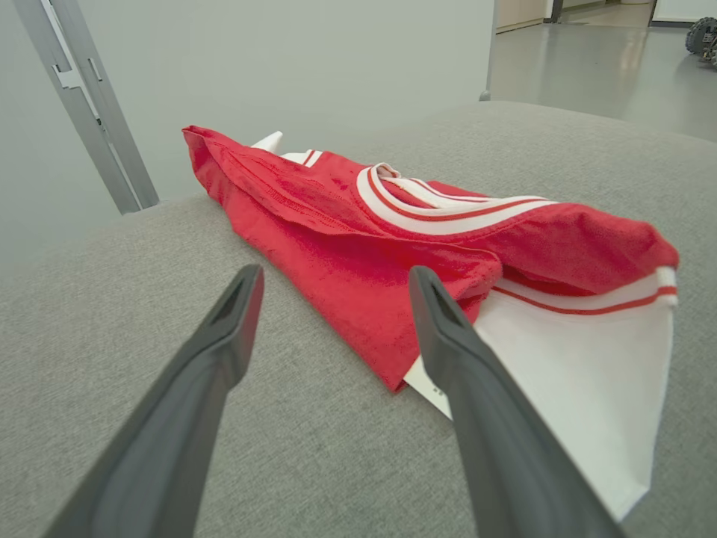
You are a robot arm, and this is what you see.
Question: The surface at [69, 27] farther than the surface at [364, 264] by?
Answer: Roughly 261 mm.

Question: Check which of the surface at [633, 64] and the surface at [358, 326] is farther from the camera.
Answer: The surface at [633, 64].

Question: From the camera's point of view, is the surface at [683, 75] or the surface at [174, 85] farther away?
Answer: The surface at [683, 75].

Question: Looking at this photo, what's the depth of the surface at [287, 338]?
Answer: Roughly 214 mm.

